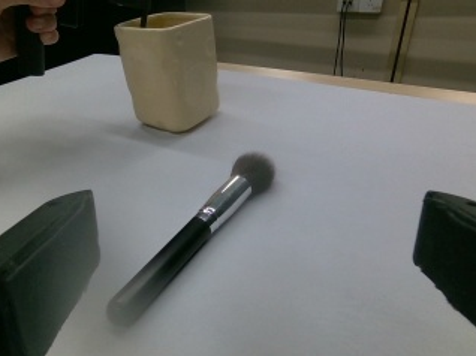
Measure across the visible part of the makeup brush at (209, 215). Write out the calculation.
Real span ≈ 15.5 cm
Edges: (108, 316), (267, 158)
Span in pixels = sqrt((267 - 108)^2 + (316 - 158)^2) = 224 px
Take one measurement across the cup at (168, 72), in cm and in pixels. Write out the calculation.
Real span ≈ 9.7 cm
Edges: (128, 82), (216, 62)
Span in pixels = sqrt((216 - 128)^2 + (82 - 62)^2) = 90 px
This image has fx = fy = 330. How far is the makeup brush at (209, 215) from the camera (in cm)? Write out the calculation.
Distance = focal length * real span / span in pixels = 330 * 15.5 / 224 = 22.8 cm
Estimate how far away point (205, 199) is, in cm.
26.0
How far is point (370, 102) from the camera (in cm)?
38.8
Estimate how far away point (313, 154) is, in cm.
30.3
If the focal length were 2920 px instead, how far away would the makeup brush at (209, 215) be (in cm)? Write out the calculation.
Distance = focal length * real span / span in pixels = 2920 * 15.5 / 224 = 202.1 cm
